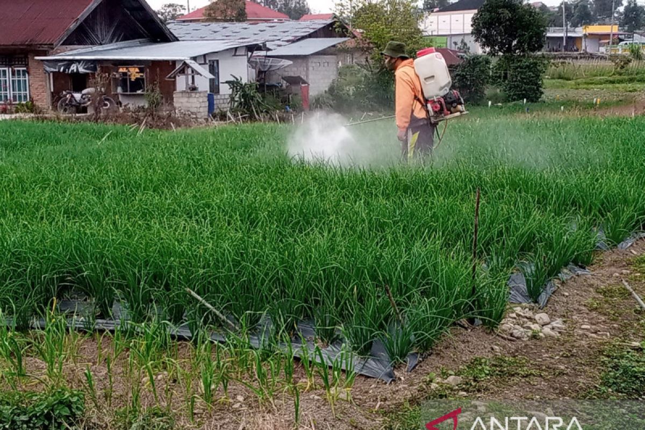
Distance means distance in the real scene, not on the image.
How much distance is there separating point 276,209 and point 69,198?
6.45 ft

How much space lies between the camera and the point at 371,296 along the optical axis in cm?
393

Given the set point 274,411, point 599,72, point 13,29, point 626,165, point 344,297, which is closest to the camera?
point 274,411

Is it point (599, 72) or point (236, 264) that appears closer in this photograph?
point (236, 264)

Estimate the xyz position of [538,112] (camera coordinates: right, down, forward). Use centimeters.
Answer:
(527, -250, 1912)

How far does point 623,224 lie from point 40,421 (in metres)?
4.58

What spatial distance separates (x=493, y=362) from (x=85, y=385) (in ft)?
6.40

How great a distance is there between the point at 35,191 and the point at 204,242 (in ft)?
9.84

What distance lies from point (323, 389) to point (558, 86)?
112ft

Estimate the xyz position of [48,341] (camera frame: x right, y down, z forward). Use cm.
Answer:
(-127, 59, 362)

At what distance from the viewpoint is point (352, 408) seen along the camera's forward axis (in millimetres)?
3387

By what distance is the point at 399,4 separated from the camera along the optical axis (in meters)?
28.1

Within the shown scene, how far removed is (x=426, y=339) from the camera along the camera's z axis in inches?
154

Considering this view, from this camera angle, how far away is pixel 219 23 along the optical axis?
31.4 metres

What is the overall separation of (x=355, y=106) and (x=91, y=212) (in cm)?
1936

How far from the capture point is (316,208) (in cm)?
593

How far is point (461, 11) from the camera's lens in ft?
236

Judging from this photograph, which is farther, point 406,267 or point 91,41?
point 91,41

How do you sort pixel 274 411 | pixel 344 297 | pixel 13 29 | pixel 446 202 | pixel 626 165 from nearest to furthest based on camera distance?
pixel 274 411 < pixel 344 297 < pixel 446 202 < pixel 626 165 < pixel 13 29

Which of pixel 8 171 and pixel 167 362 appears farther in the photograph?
pixel 8 171

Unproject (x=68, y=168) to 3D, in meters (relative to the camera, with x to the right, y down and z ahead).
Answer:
(-2.78, -0.51, 8.59)

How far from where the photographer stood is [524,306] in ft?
15.7

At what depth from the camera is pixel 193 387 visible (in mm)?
3539
